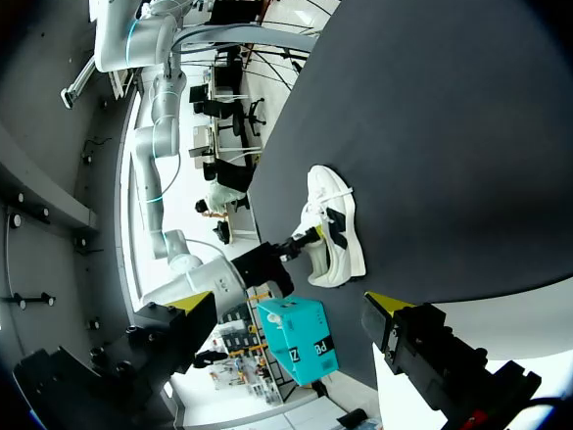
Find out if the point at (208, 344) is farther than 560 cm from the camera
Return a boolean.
False
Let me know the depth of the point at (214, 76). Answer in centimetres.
About 378.4 cm from the camera.
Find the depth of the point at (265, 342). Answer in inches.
I'd estimate 111.6 in.
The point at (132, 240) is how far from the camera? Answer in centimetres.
Somewhere near 282.0 cm.
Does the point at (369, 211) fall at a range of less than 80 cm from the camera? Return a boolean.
True
